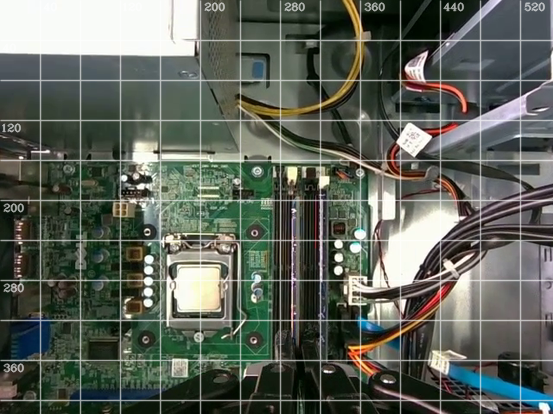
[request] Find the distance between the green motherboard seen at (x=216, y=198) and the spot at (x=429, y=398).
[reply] 183 millimetres
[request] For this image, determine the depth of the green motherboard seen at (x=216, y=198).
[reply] 242 millimetres
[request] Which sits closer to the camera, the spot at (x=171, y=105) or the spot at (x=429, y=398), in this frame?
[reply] The spot at (x=429, y=398)
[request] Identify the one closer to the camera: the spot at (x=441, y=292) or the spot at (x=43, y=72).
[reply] The spot at (x=43, y=72)
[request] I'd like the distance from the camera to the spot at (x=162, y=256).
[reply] 238 millimetres
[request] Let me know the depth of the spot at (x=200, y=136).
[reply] 206 millimetres
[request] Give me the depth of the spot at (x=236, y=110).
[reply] 227 millimetres
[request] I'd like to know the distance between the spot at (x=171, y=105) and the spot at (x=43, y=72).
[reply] 47 millimetres
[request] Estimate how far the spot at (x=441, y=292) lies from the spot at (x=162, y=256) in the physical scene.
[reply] 178 millimetres
